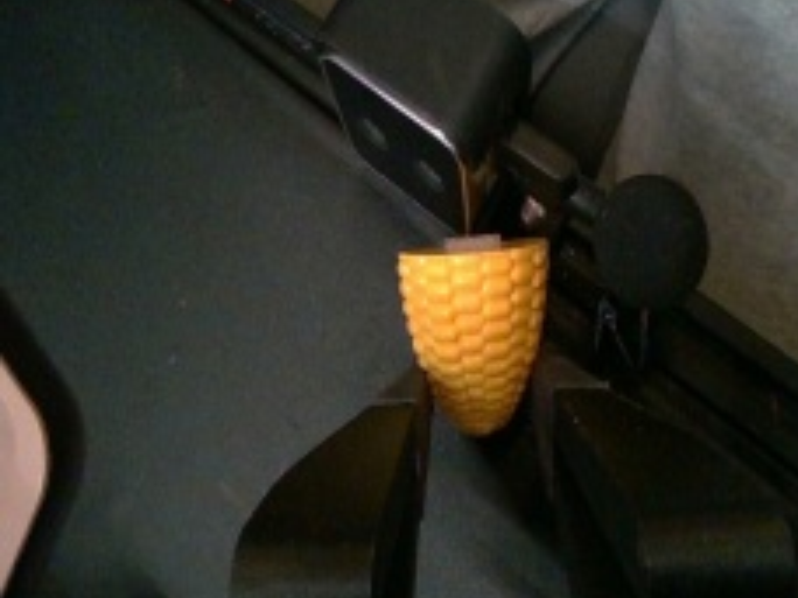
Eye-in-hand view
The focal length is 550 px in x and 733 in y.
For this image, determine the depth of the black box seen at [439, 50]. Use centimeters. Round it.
12 centimeters from the camera.
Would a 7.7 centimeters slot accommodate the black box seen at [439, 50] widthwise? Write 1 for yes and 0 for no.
1
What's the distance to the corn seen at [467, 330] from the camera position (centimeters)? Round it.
12 centimeters from the camera.
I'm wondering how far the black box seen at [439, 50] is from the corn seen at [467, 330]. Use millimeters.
Estimated: 47 millimeters.
